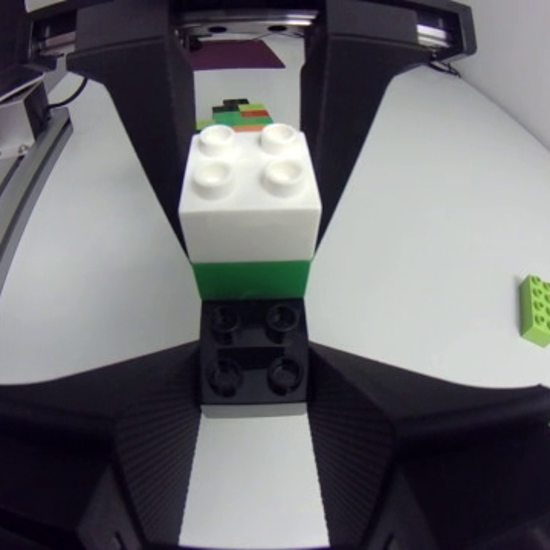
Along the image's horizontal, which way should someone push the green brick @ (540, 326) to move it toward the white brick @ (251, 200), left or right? left
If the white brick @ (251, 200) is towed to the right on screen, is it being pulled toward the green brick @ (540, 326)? yes
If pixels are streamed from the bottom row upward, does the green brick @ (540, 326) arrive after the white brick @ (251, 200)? no
